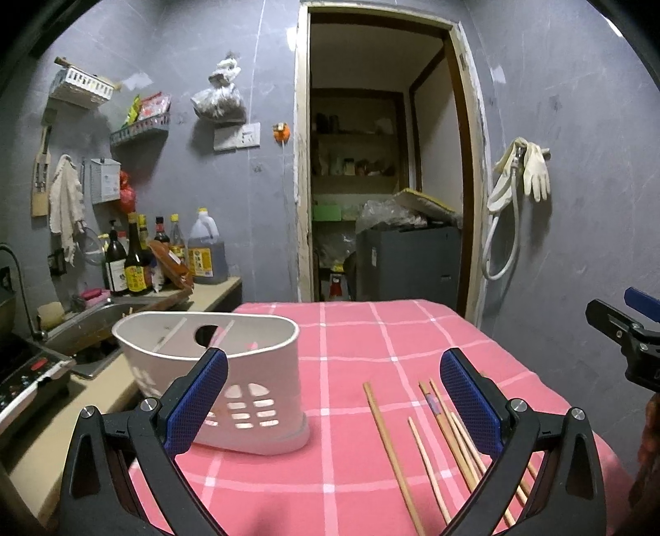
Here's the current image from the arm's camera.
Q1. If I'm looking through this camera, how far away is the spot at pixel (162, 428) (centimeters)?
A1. 5.6 cm

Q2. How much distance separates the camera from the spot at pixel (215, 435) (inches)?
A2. 7.4 in

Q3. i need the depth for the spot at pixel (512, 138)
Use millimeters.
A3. 722 mm

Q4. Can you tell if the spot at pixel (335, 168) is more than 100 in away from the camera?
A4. No

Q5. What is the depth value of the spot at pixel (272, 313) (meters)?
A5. 0.513 m

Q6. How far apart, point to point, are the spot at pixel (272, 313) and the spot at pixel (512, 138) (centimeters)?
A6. 109.8 cm

